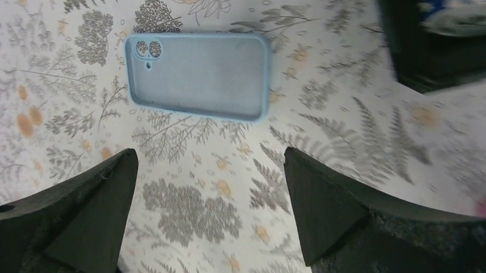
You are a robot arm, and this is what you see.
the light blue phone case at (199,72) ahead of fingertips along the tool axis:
12.9 centimetres
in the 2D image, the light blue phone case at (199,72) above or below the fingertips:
Above
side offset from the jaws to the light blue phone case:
Left: 1.1 centimetres
